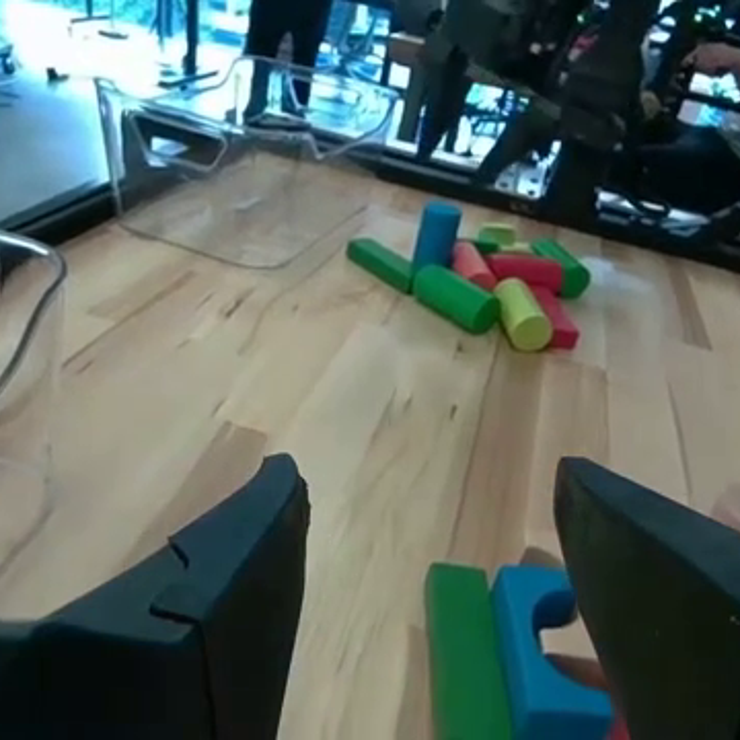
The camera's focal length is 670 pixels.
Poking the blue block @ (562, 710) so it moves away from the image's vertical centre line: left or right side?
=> Left
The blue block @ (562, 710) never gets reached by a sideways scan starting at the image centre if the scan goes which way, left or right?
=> Left
